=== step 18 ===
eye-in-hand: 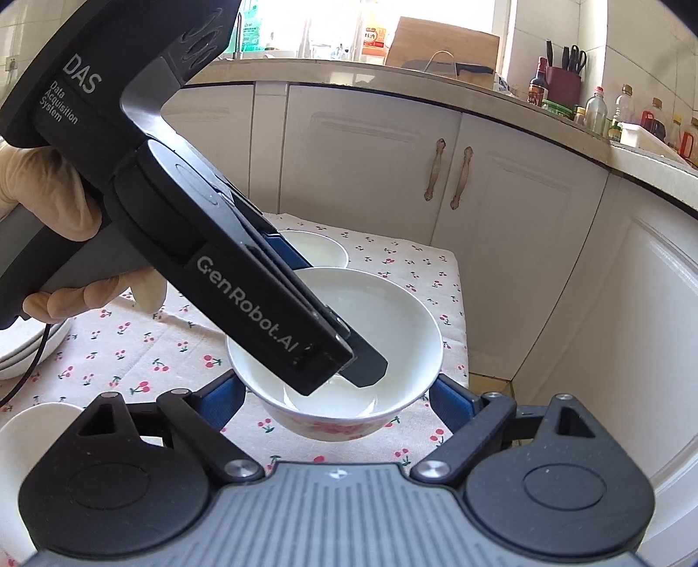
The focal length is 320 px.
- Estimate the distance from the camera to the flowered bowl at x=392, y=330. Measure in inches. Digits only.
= 6.8
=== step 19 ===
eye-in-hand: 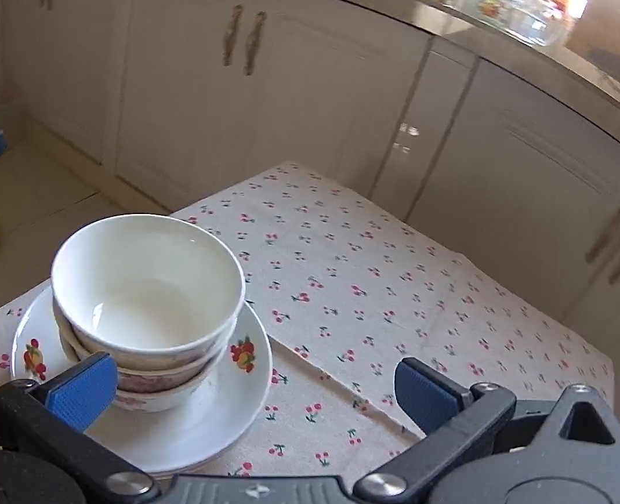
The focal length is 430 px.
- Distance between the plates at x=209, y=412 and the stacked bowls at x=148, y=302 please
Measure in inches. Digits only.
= 3.3
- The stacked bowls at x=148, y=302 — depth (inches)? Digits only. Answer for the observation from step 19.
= 10.1
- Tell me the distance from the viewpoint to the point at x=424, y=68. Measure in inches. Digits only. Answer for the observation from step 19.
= 27.0
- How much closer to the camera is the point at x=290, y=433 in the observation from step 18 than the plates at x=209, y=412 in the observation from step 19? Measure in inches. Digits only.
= 2.3
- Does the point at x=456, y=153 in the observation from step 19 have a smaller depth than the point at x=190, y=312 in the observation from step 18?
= No.
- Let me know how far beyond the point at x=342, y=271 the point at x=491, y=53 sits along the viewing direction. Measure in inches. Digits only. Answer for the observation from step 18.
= 22.3
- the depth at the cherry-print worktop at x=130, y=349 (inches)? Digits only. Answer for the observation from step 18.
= 9.8
